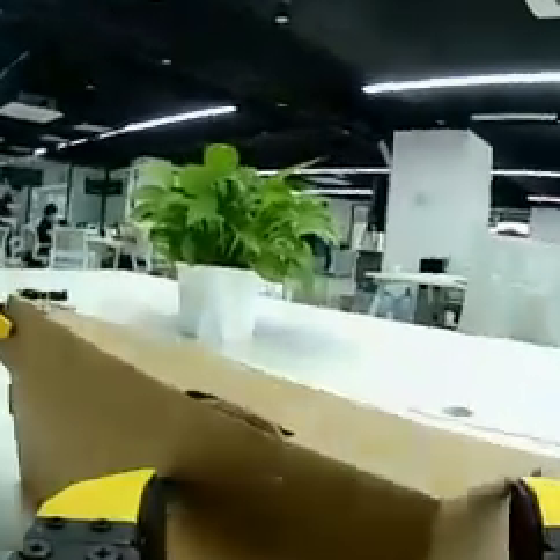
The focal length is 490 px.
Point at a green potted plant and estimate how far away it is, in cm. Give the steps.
Location: (232, 225)
Edge pixels: (174, 263), (324, 202)
Size in the image = √((324 − 174)² + (263 − 202)²) = 162 px
True size ≈ 28.1 cm
Distance from the camera = focal length × true size ÷ size in the image = 490 × 28.1 ÷ 162 = 85.0 cm
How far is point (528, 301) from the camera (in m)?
1.123
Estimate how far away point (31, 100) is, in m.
4.438
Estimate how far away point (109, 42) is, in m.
3.609
